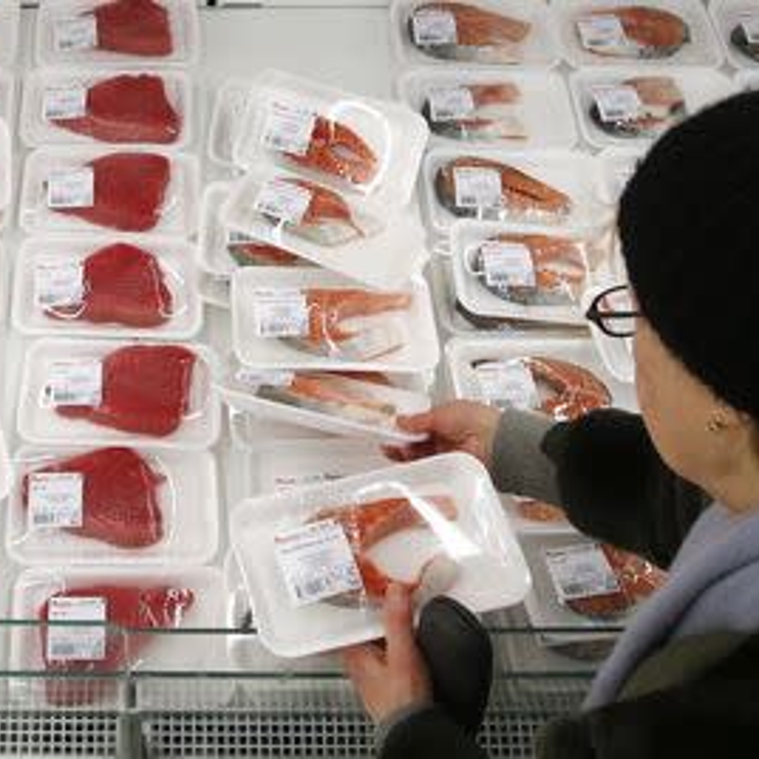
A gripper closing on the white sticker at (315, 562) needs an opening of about 0.06 metres.
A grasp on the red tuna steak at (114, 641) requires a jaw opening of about 0.07 metres.
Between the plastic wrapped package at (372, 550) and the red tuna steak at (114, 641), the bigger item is the plastic wrapped package.
